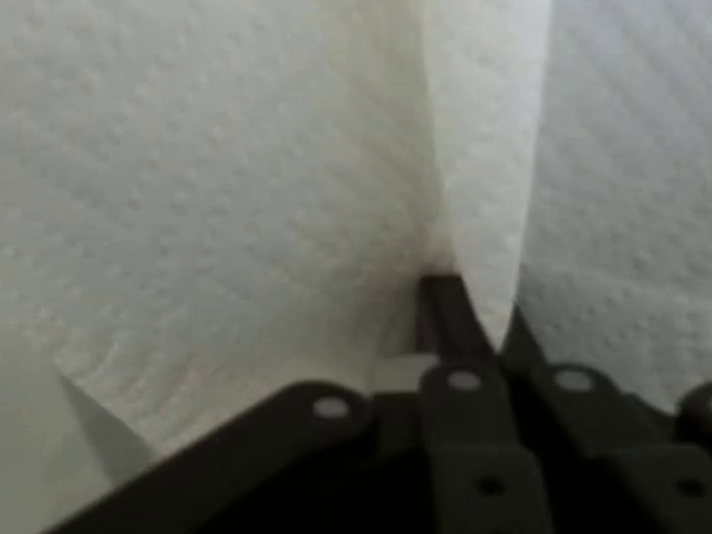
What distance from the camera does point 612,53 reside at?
166 mm

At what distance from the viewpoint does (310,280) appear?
0.169 m

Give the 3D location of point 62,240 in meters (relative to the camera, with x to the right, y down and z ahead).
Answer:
(-0.051, -0.005, 0.163)

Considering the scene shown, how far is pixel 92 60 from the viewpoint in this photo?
15.4 centimetres

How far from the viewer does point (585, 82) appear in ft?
0.550

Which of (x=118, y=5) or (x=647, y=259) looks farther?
(x=647, y=259)

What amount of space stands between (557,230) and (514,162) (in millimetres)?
28

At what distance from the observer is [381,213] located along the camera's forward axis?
0.165 m

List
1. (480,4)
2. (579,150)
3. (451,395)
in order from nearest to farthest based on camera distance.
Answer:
(451,395), (480,4), (579,150)

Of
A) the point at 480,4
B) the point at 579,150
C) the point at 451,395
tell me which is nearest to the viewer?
the point at 451,395

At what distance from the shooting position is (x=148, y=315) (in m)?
0.169

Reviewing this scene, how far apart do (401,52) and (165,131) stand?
4.2cm

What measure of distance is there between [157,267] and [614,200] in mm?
83

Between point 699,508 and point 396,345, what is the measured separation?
0.271ft

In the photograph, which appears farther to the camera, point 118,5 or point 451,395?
point 118,5

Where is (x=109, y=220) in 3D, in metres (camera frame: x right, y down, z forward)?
(-0.043, -0.008, 0.163)

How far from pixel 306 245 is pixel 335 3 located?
0.041 m

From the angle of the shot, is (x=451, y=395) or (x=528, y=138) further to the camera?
(x=528, y=138)

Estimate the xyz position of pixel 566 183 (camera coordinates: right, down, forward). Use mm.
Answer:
(38, -15, 174)

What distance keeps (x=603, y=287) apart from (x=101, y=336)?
9.3 cm

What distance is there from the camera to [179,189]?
16.1 cm

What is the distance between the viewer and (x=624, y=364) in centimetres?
17.8

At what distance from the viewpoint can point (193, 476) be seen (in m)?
0.106
